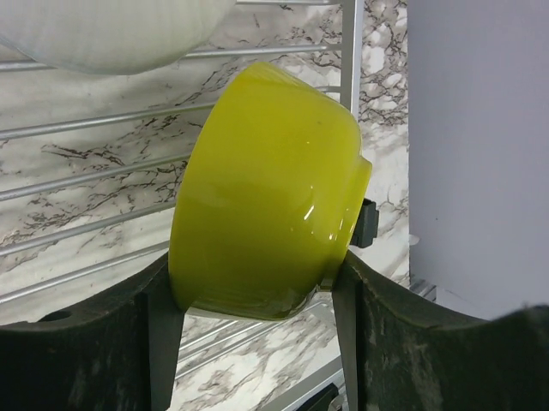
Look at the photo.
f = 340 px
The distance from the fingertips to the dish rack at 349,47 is 12.0 cm.
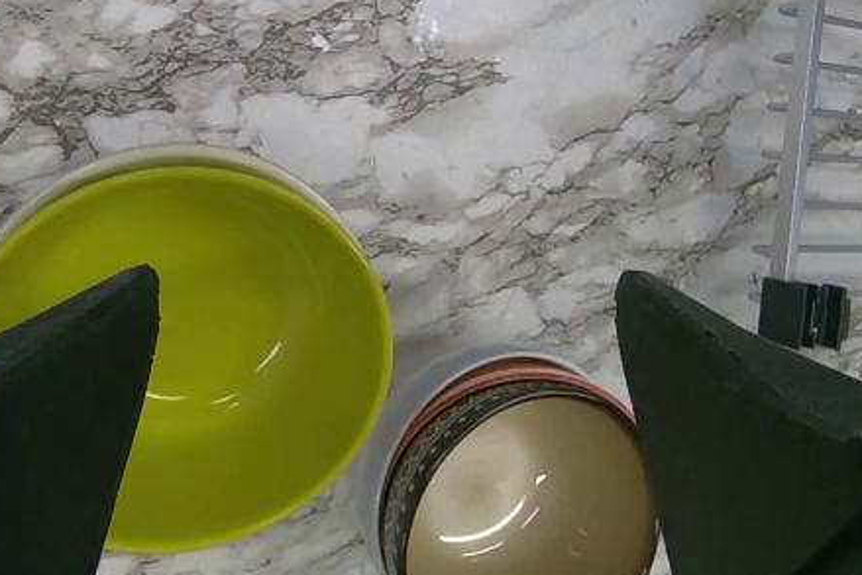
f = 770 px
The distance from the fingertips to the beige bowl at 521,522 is 22.9 cm.
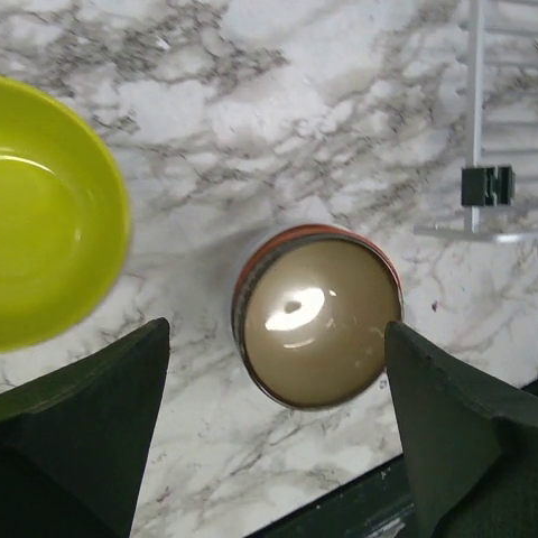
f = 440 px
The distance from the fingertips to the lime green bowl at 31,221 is 15.0 cm.
